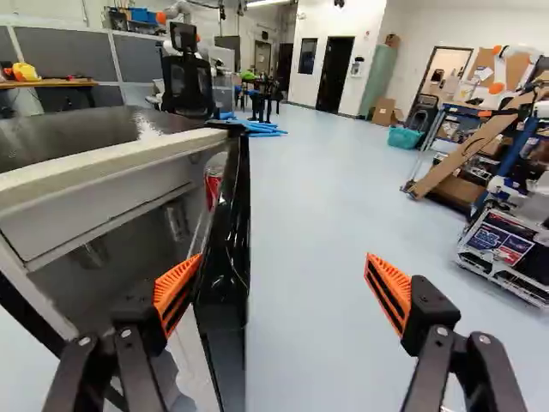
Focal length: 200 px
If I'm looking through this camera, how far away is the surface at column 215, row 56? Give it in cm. 309.8 cm
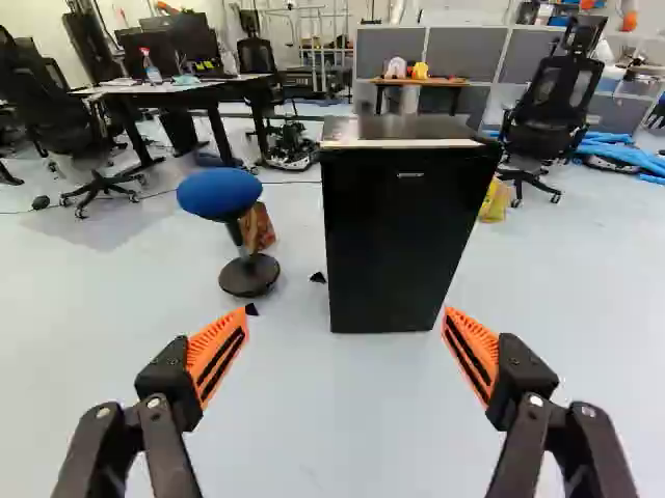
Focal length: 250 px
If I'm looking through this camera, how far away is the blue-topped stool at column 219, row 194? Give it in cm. 92.4 cm
